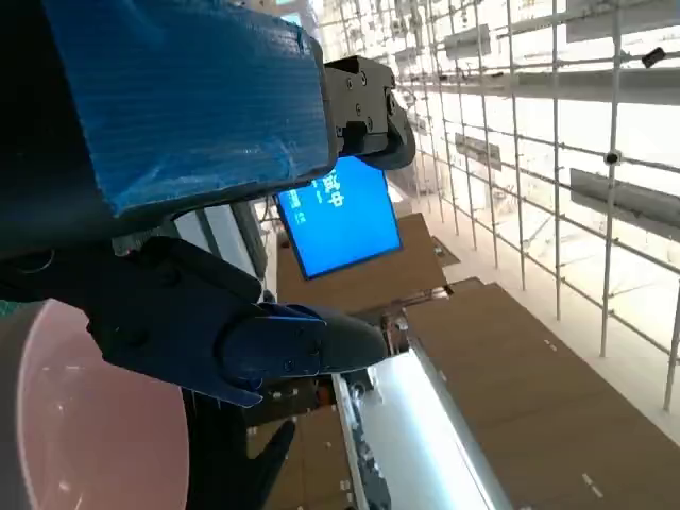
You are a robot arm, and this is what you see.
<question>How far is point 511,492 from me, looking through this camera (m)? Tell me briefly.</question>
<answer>The z-distance from the camera to point 511,492 is 1.886 meters.</answer>
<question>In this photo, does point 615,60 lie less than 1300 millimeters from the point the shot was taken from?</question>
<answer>No</answer>
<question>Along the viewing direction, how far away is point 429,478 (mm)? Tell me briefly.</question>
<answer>In this image, the depth of point 429,478 is roughly 2504 millimeters.</answer>
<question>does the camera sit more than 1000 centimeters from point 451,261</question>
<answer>No</answer>
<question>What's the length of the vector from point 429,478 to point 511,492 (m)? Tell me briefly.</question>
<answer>The distance from point 429,478 to point 511,492 is 0.713 meters.</answer>
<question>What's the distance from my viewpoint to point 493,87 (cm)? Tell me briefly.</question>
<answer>From where the picture was taken, point 493,87 is about 384.2 centimeters away.</answer>
